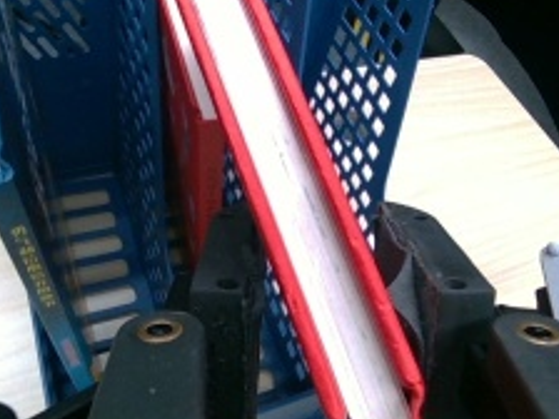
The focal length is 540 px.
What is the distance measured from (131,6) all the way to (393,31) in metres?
0.166

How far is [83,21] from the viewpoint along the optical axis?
352 millimetres

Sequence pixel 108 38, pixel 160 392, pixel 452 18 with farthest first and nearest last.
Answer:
pixel 452 18, pixel 108 38, pixel 160 392

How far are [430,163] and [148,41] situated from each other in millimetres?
385

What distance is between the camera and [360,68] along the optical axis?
40.2 centimetres

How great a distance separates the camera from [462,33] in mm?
1661

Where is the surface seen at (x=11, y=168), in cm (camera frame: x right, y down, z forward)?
(-6.0, -0.9, 12.0)

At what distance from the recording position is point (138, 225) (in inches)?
16.40

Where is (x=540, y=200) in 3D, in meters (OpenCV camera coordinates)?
(0.284, -0.009, 0.592)

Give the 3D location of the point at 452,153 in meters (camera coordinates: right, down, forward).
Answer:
(0.192, -0.062, 0.604)

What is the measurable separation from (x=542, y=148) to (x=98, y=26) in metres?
0.519

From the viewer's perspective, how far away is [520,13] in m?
1.521

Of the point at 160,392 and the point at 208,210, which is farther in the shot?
the point at 208,210

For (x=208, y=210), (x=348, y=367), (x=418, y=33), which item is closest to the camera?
(x=348, y=367)

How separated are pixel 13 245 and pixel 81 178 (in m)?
0.351

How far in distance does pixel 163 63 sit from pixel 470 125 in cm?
45.8

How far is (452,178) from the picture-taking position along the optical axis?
1.902 feet

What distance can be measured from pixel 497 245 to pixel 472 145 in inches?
5.28

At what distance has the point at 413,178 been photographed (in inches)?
22.31

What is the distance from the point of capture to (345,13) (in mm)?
409

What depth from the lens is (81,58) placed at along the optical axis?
37.1 cm

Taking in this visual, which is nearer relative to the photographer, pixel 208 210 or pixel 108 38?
pixel 208 210

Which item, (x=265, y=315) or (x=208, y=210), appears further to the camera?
(x=265, y=315)
